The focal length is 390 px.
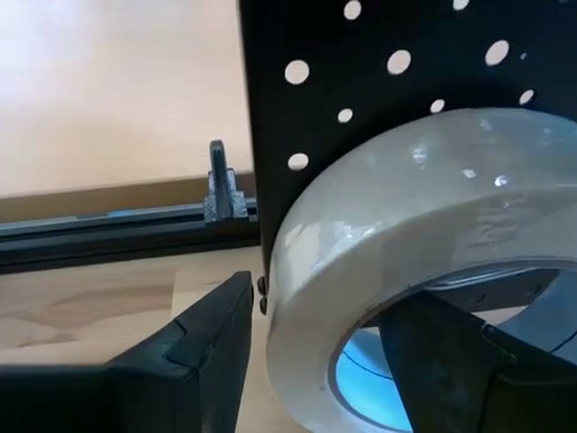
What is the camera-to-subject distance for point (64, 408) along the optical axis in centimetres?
3.5

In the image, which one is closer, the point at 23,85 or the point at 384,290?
the point at 384,290

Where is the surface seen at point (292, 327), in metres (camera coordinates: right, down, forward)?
(0.001, 0.026, 0.090)

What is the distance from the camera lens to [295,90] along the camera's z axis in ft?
0.310

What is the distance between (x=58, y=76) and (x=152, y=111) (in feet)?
0.580

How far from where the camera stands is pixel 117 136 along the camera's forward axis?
339mm

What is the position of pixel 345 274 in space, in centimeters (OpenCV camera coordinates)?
(1.2, 1.2, 8.3)

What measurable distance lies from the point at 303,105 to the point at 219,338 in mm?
59

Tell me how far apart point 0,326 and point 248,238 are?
0.140 meters

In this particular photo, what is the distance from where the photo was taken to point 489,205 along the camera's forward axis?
0.076m

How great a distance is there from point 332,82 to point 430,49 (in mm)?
24

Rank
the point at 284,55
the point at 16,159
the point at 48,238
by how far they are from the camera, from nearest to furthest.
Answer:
1. the point at 284,55
2. the point at 48,238
3. the point at 16,159

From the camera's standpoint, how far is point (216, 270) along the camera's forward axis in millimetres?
222

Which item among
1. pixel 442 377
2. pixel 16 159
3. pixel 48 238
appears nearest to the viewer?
pixel 442 377

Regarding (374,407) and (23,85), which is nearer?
(374,407)

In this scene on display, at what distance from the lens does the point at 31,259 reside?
0.219m

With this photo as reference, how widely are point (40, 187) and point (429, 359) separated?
0.303 m

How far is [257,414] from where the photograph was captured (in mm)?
161

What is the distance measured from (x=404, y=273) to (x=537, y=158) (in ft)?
0.116

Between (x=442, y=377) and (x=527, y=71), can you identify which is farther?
(x=527, y=71)

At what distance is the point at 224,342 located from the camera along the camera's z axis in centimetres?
7.0

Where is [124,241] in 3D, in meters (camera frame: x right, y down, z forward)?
(-0.096, 0.014, 0.222)

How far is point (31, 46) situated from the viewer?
0.545 m
